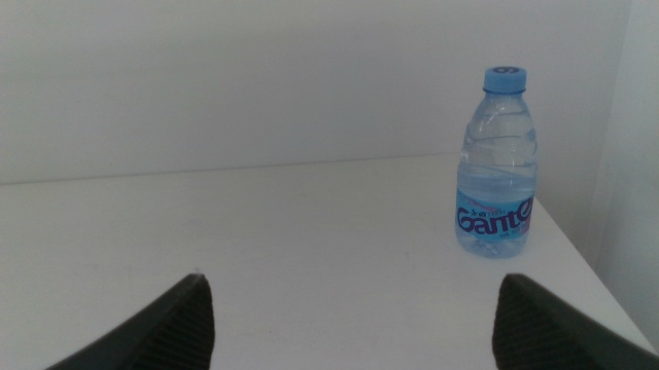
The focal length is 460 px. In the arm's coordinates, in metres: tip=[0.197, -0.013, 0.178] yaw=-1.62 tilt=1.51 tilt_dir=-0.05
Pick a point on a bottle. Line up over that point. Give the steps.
Bottle: pixel (497, 154)
Spot straight below the gripper: below the image
Gap right in the image ~ 0.125 m
Gap up in the image ~ 0.260 m
Image right, in the arm's axes = (cos(yaw), sin(yaw)) = (cos(-1.62), sin(-1.62)) = (-0.049, -0.999)
Image up, in the arm's axes = (-sin(yaw), cos(yaw)) = (0.999, -0.049)
Move = gap right * image right + gap up * image up = 0.125 * (-0.049, -0.999) + 0.260 * (0.999, -0.049) = (0.254, -0.138) m
New position = tip + move = (0.197, -0.013) + (0.254, -0.138) = (0.451, -0.151) m
Length of the move = sqrt(0.254**2 + (-0.138)**2) = 0.289 m
Lined up before the move (within 0.02 m)? 0.289 >= 0.02, so no
